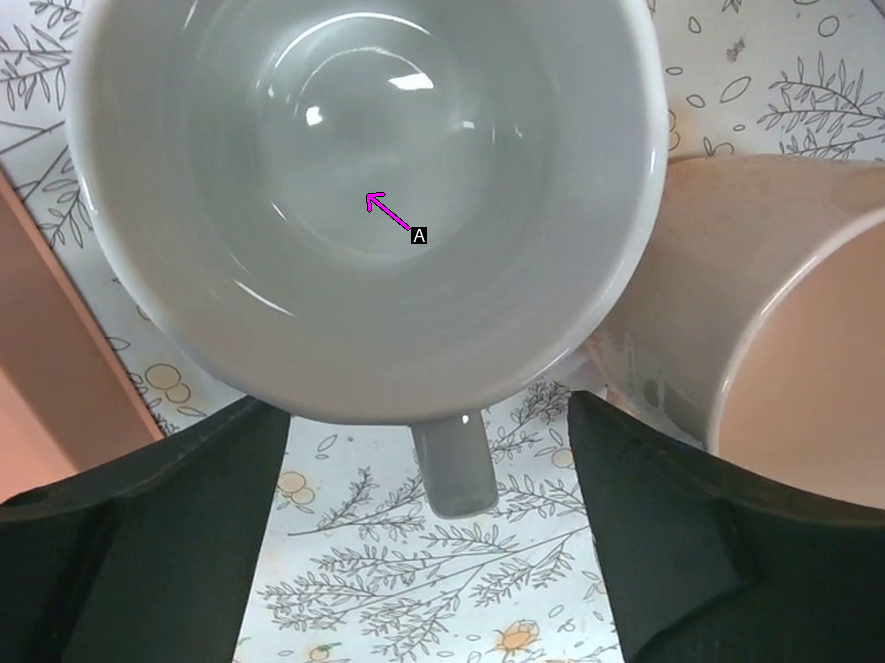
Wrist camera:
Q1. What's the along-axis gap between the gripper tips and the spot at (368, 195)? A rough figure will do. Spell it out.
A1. five centimetres

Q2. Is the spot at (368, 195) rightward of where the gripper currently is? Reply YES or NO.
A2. NO

